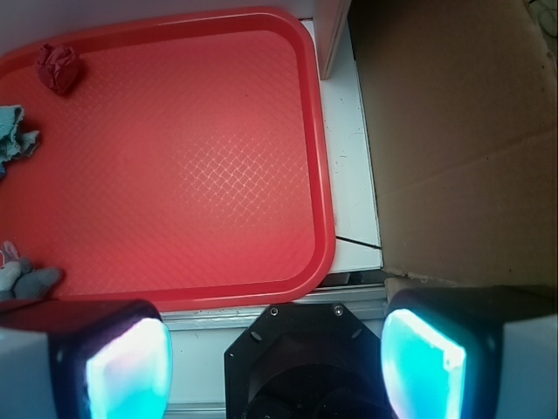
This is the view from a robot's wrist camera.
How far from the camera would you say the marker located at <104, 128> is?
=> not in frame
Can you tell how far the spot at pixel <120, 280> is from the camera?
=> approximately 28.1 centimetres
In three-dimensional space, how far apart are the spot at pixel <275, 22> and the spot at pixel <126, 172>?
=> approximately 21.8 centimetres
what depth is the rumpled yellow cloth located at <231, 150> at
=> not found
